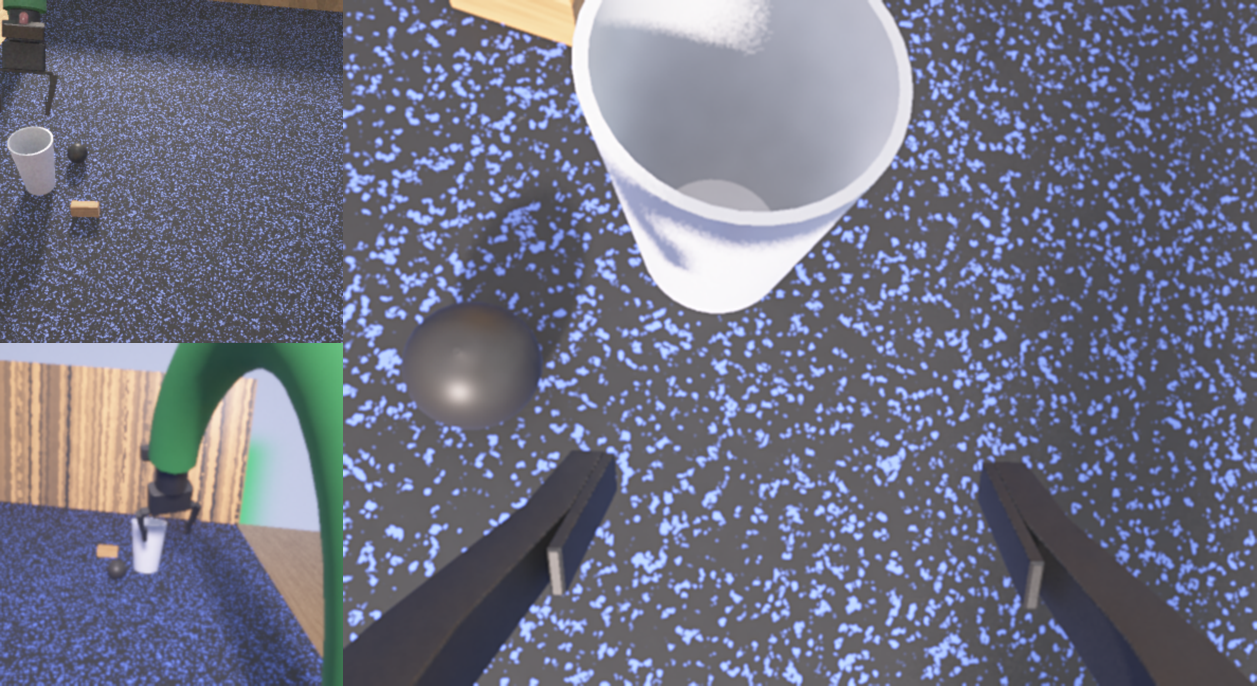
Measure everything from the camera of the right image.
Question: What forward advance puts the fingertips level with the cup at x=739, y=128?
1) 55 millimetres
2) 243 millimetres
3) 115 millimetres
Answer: 3) 115 millimetres

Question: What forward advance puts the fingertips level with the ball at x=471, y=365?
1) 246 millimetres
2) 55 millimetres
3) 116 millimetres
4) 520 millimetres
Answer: 2) 55 millimetres

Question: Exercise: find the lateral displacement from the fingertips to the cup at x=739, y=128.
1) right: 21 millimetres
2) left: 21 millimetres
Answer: 2) left: 21 millimetres

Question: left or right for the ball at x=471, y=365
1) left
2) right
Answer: 1) left

